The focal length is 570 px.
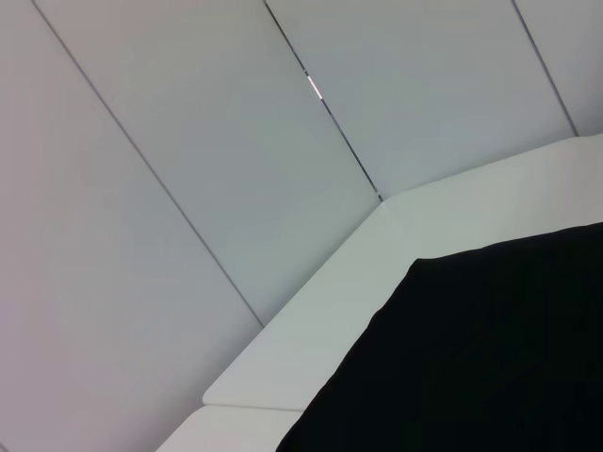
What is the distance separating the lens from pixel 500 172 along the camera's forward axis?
3.128ft

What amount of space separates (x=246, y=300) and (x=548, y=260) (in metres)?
0.529

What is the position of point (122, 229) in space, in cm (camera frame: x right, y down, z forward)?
(-28.2, 0.2, 88.0)

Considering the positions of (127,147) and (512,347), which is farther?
(127,147)

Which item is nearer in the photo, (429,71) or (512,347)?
(512,347)

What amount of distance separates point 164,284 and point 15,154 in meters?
0.284

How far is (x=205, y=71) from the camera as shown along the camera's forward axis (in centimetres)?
99.5

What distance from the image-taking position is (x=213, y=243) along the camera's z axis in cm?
97.1

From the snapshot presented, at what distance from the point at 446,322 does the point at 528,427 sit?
202mm

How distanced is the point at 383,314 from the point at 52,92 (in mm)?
572

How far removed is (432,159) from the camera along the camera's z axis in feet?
3.571

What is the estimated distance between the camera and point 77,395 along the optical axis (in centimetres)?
81.5

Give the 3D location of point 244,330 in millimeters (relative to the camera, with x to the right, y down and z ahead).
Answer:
(-108, 178, 987)

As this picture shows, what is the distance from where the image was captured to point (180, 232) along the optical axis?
936 mm

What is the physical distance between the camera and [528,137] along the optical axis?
0.963 metres

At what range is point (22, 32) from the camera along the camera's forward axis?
2.690ft

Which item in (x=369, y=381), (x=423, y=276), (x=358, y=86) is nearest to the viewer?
(x=369, y=381)

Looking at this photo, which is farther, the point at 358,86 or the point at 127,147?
the point at 358,86

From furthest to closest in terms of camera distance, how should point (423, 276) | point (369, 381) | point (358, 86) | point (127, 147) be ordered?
point (358, 86)
point (127, 147)
point (423, 276)
point (369, 381)

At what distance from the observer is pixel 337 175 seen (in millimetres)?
1153

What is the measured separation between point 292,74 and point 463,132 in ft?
1.118

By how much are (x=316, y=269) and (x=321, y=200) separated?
0.454 feet

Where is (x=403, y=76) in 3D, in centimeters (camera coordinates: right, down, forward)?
(17.2, -27.0, 102.0)
